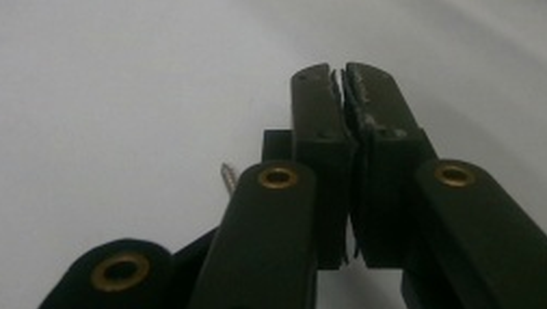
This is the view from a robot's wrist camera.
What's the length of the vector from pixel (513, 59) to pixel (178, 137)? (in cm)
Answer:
9.3 centimeters
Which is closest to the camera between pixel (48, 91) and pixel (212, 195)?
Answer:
Pixel (212, 195)
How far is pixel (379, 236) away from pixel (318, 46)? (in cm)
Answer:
6.9 centimeters
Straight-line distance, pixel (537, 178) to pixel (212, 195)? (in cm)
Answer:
7.8 centimeters
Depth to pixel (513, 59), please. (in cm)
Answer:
11.9 centimeters
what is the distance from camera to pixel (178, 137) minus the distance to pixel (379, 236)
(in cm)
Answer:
4.8 centimeters
